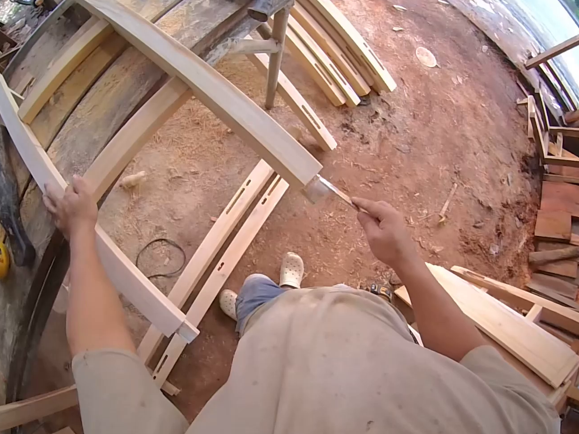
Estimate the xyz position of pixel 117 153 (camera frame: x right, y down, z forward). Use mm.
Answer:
(-328, -127, 444)

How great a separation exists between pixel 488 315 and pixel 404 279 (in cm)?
75.7

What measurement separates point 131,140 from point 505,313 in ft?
4.561

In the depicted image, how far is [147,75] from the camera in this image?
499mm

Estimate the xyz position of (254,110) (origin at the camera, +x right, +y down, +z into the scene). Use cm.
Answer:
(-6.0, -18.5, 44.7)

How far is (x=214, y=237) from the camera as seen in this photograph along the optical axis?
1230mm

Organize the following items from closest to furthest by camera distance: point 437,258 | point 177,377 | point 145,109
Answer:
point 145,109
point 177,377
point 437,258

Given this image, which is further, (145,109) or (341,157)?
(341,157)

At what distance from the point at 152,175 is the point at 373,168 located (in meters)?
1.157

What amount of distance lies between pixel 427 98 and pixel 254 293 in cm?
158.1

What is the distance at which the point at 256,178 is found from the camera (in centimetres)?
128.0

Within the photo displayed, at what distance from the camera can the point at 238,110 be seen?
445mm

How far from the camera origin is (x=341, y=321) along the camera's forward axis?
0.382 meters

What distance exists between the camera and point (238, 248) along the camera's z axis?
1265 mm

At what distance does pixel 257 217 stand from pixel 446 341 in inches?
39.72

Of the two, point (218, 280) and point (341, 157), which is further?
point (341, 157)

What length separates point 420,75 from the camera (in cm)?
148.1

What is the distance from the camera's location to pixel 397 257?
42.9 cm

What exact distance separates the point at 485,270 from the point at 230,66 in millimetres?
2034

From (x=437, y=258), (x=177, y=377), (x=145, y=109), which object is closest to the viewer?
(x=145, y=109)

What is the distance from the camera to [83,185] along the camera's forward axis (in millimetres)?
412

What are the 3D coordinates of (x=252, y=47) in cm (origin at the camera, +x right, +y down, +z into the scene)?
(-10.1, -49.1, 67.7)
